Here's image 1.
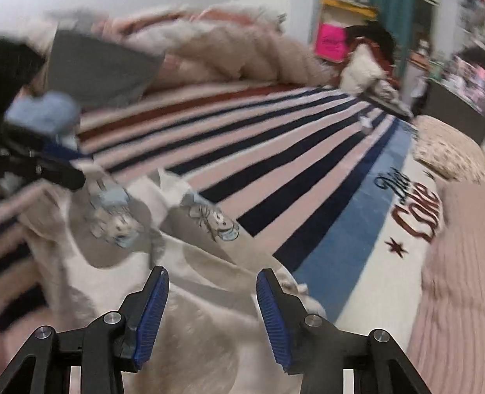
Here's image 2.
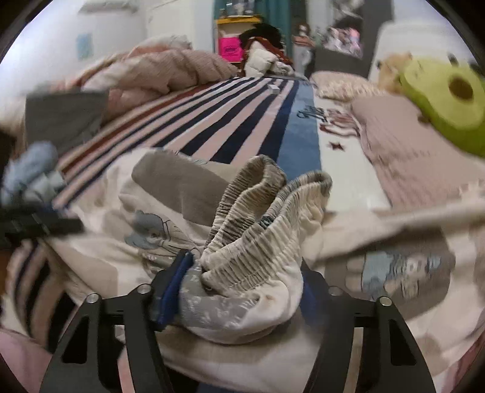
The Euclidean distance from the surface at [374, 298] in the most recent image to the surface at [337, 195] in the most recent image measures 0.14m.
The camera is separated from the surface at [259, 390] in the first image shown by 0.14m.
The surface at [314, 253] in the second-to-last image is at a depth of 0.27m.
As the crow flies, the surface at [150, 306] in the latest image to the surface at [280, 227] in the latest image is 0.07m.
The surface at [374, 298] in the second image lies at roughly 0.10m from the camera.
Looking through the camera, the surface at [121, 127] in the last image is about 0.43m away.
